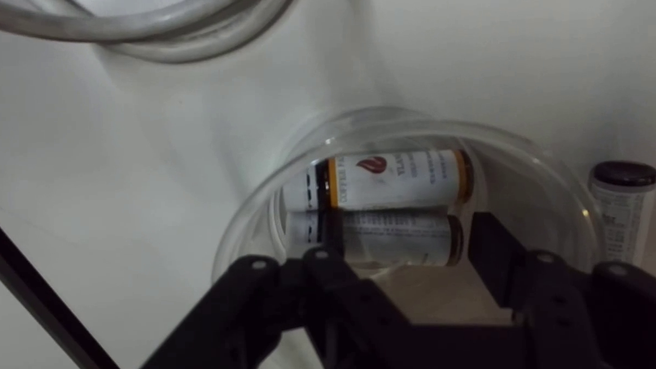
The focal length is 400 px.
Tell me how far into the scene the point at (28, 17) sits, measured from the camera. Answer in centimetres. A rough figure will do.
Approximately 12 centimetres.
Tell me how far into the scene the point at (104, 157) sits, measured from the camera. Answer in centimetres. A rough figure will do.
Approximately 18 centimetres.
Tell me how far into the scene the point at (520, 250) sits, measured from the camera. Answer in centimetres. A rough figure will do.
Approximately 13 centimetres.
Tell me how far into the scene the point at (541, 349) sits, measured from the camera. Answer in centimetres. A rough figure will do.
Approximately 8 centimetres.
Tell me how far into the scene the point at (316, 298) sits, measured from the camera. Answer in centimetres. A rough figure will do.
Approximately 11 centimetres.
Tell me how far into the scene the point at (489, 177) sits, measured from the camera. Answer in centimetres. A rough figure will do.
Approximately 19 centimetres.
